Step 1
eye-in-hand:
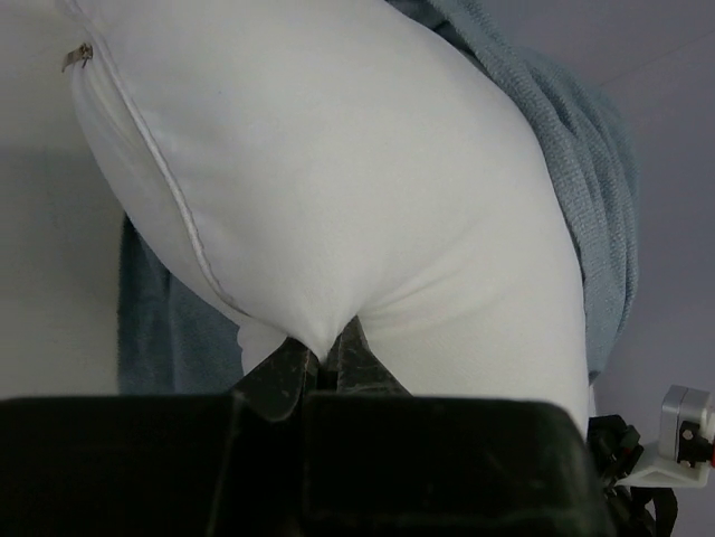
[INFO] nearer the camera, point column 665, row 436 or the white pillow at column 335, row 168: the white pillow at column 335, row 168
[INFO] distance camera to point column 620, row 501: 31.4 centimetres
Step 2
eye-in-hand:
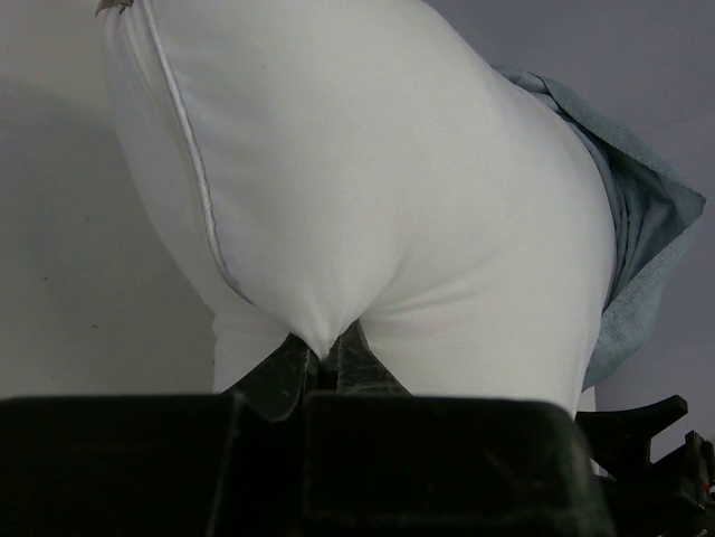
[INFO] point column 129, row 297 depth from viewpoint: 33.1 centimetres
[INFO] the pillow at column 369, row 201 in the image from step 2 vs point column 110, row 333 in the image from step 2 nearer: the pillow at column 369, row 201 in the image from step 2
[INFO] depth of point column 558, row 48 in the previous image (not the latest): 62.9 centimetres
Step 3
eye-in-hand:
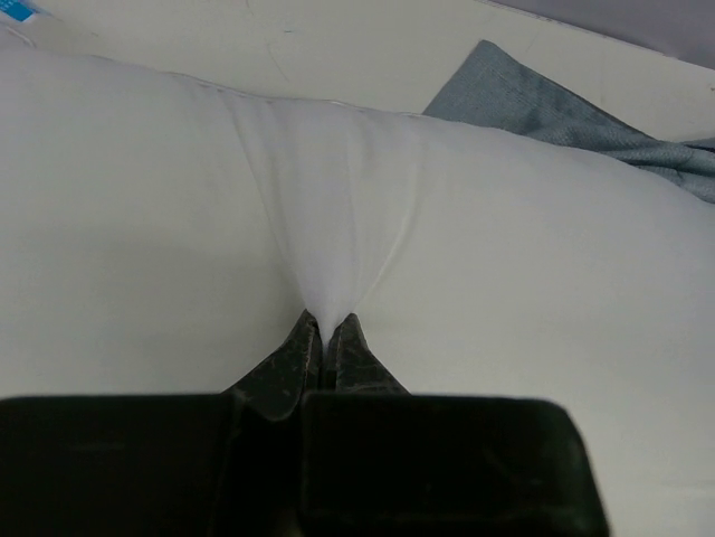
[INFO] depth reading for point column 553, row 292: 24.7 centimetres
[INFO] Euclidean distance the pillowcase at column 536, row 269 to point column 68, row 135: 27.3 centimetres
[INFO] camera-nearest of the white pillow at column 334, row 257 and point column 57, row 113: the white pillow at column 334, row 257
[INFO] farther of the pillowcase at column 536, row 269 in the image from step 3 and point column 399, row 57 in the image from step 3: point column 399, row 57 in the image from step 3
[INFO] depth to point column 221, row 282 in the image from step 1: 12.6 centimetres
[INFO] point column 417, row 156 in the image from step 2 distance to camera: 14.4 centimetres
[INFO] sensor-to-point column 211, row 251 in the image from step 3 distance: 22.9 centimetres
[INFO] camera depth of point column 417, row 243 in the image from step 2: 14.0 centimetres
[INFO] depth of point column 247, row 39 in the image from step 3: 39.3 centimetres
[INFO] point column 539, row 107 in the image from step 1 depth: 22.2 centimetres
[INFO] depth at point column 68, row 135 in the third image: 23.8 centimetres
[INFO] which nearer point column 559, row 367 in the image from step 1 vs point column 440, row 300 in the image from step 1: point column 440, row 300 in the image from step 1
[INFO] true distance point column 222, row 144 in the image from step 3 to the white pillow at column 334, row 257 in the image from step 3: 9.3 centimetres
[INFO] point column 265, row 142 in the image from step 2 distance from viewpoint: 11.5 centimetres
